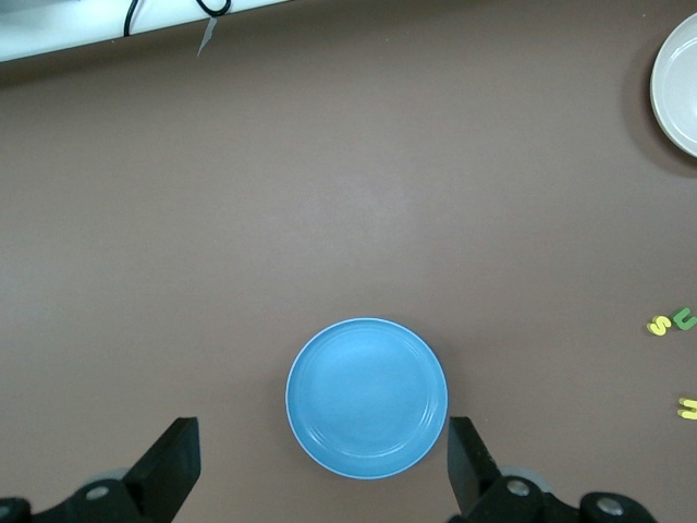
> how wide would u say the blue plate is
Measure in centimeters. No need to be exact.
20 centimetres
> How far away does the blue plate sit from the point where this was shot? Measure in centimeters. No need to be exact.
53 centimetres
